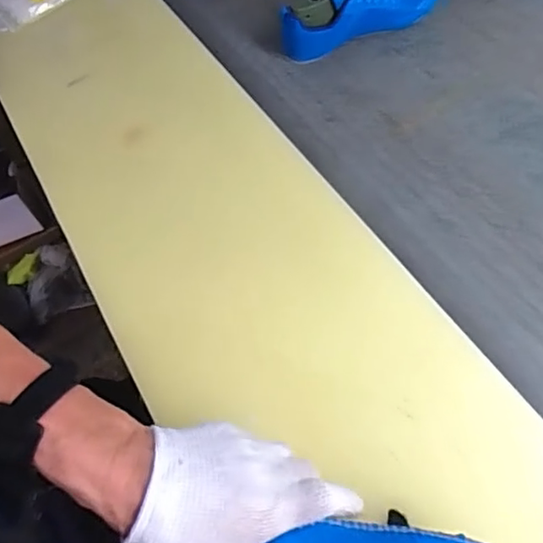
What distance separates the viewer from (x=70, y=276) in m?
1.188

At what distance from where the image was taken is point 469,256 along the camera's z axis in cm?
60.7

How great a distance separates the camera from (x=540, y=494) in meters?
0.446

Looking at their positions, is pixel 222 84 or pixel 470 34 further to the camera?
pixel 470 34

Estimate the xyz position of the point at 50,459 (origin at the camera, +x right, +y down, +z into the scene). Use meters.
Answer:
(-0.131, 0.109, 0.340)

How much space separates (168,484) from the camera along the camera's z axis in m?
0.348

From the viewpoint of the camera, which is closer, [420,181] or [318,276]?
[318,276]

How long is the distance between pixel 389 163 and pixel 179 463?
1.440 ft

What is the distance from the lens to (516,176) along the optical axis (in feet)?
2.149

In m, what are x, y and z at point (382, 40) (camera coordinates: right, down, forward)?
(0.157, -0.326, 0.763)

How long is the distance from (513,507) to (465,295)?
0.203 meters

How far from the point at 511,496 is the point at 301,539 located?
6.70 inches

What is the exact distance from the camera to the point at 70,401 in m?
0.357

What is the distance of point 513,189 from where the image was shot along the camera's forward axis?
0.645 metres

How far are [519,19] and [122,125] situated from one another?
577 millimetres

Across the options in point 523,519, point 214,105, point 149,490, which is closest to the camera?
point 149,490

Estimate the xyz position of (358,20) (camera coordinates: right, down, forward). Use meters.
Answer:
(0.118, -0.340, 0.726)

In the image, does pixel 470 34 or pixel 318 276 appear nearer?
pixel 318 276

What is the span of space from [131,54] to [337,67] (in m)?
0.278

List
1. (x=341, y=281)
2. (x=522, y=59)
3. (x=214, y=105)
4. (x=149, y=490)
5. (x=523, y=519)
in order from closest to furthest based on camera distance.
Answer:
(x=149, y=490) < (x=523, y=519) < (x=341, y=281) < (x=214, y=105) < (x=522, y=59)

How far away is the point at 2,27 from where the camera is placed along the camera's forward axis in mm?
733

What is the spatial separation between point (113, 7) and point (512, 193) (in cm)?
56.9

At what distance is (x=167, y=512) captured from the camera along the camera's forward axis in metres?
0.345
